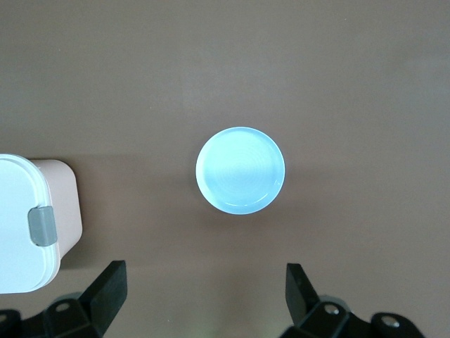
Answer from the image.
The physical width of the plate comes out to 0.186 meters.
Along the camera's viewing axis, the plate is 0.581 meters out.
